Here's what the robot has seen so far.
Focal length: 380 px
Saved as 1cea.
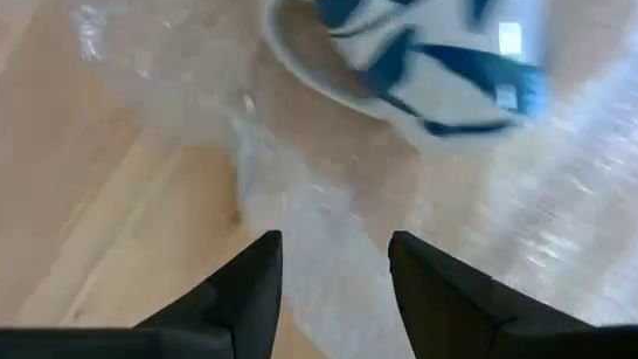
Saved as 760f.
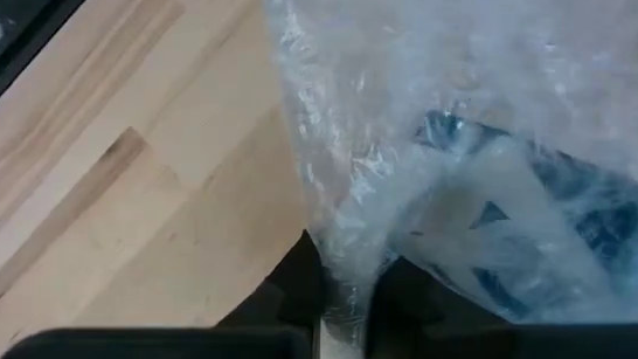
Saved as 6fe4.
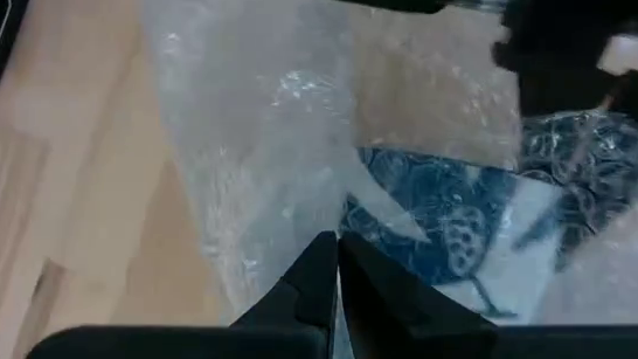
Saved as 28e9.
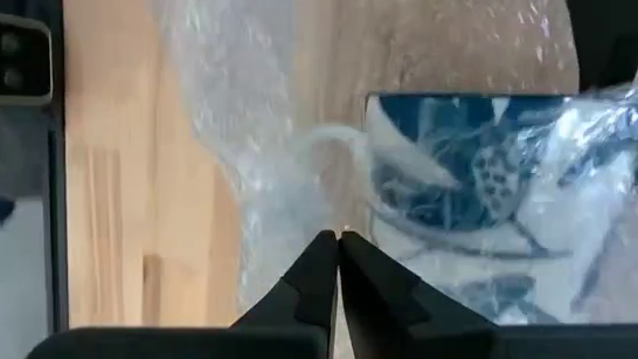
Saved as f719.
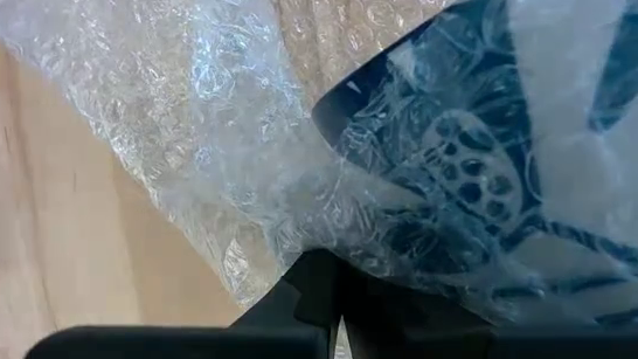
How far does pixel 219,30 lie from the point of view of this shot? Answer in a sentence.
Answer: It's about 11.1cm away.
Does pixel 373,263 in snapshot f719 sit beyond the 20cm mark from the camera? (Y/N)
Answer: N
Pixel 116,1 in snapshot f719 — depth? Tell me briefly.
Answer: Close to 11.1cm.
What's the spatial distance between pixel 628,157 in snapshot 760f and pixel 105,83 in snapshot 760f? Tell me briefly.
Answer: Somewhere around 23.1cm.
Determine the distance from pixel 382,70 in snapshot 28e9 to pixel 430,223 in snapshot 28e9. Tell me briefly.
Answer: Approximately 8.1cm.
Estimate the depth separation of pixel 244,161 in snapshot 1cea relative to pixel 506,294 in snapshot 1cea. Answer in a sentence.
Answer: Pixel 244,161 in snapshot 1cea is 13.2cm farther back.
